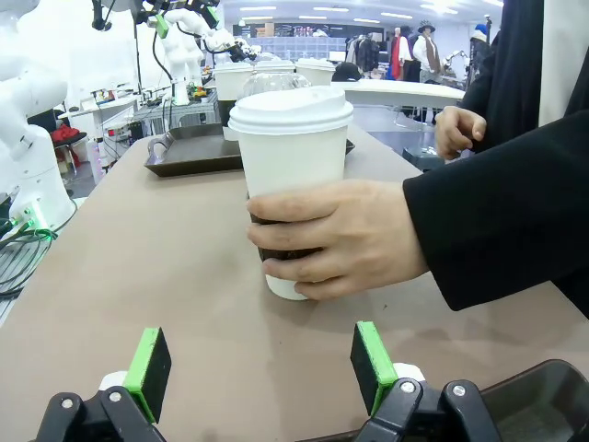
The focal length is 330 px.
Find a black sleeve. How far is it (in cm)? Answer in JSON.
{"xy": [500, 215], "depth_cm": 19.3}
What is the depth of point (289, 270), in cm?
24.5
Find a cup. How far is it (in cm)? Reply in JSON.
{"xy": [291, 131], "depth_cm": 20.0}
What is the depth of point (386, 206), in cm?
22.1
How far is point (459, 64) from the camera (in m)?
5.04
